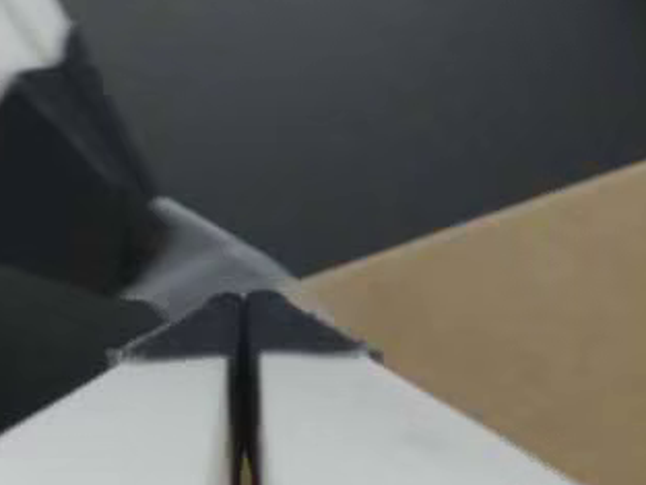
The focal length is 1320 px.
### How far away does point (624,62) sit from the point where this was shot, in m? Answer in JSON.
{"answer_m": 0.345}

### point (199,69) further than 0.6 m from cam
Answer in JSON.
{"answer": false}

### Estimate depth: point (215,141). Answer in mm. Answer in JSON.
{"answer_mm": 315}

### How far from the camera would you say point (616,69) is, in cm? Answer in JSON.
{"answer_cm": 34.4}

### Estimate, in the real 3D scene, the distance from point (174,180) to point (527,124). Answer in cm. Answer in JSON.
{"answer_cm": 8.9}

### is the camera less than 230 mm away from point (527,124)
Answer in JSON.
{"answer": false}

